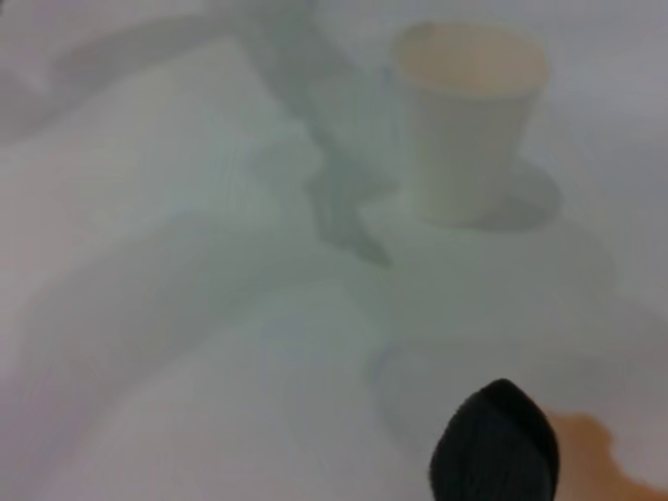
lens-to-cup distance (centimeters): 28.6
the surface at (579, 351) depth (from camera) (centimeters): 28.2
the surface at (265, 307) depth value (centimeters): 29.7
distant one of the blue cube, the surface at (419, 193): not in view
